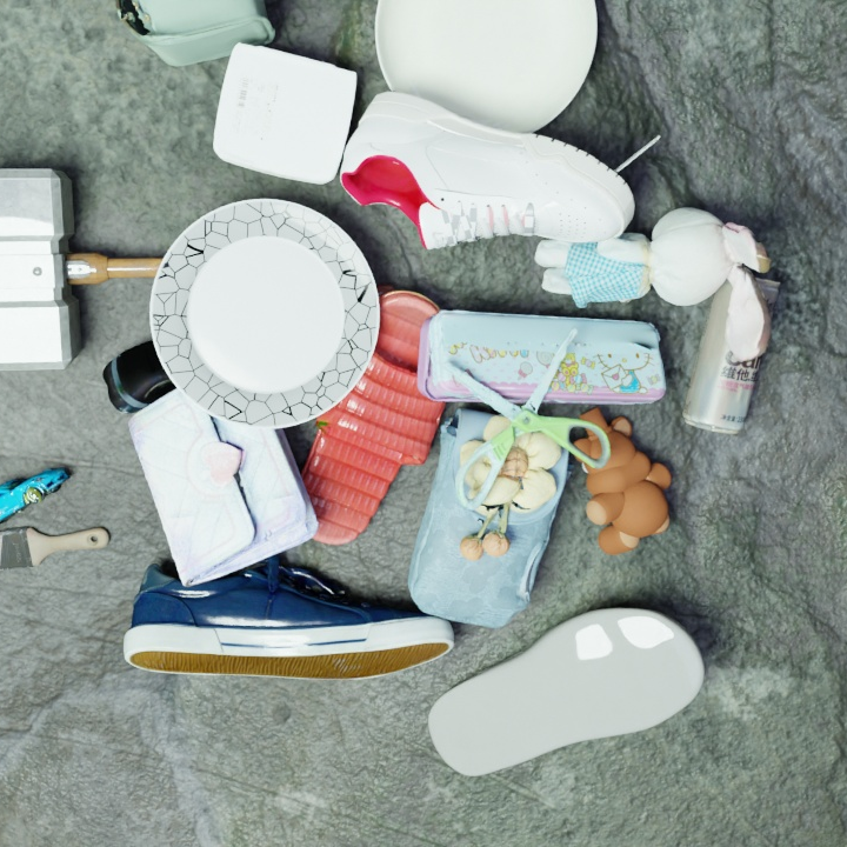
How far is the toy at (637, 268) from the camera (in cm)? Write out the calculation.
Opposite edges: (536, 247), (771, 329)
True size across the line of sight ~ 21.0 cm
Size in pixels = sqrt((771 - 536)**2 + (329 - 247)**2) = 249 px
Focal length ~ 1080 px
Depth = focal length * true size / size in pixels = 1080 * 21.0 / 249 = 91.1 cm
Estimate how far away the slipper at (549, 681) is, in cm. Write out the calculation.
Opposite edges: (427, 725), (699, 650)
True size across the line of sight ~ 26.1 cm
Size in pixels = sqrt((699 - 427)**2 + (725 - 650)**2) = 282 px
Depth = focal length * true size / size in pixels = 1080 * 26.1 / 282 = 100.0 cm
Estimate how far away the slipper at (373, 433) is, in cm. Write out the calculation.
Opposite edges: (436, 305), (316, 541)
True size across the line of sight ~ 23.1 cm
Size in pixels = sqrt((436 - 316)**2 + (541 - 305)**2) = 265 px
Depth = focal length * true size / size in pixels = 1080 * 23.1 / 265 = 94.1 cm
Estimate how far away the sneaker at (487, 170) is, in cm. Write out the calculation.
Opposite edges: (345, 145), (624, 231)
True size across the line of sight ~ 23.4 cm
Size in pixels = sqrt((624 - 345)**2 + (231 - 145)**2) = 292 px
Depth = focal length * true size / size in pixels = 1080 * 23.4 / 292 = 86.5 cm
